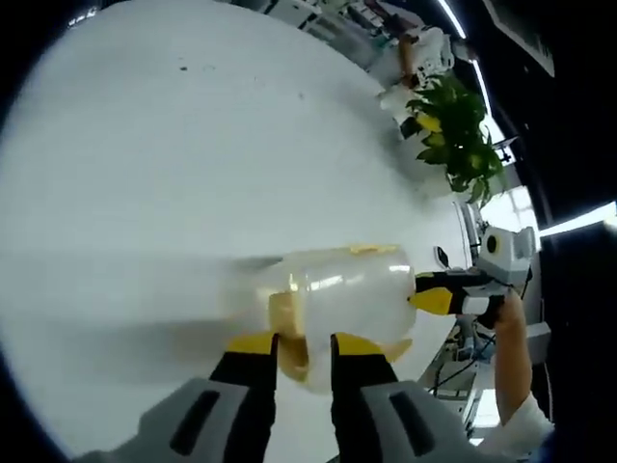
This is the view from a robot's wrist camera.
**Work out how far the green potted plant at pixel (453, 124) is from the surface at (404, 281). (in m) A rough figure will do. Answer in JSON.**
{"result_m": 0.41}

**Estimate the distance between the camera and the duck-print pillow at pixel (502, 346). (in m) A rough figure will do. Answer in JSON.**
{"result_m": null}

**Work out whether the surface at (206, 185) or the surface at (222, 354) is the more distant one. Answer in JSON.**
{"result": "surface at (206, 185)"}

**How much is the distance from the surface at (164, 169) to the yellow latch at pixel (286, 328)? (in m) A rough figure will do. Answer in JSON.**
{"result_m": 0.17}

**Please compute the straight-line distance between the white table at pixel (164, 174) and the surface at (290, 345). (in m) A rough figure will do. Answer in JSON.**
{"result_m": 0.18}

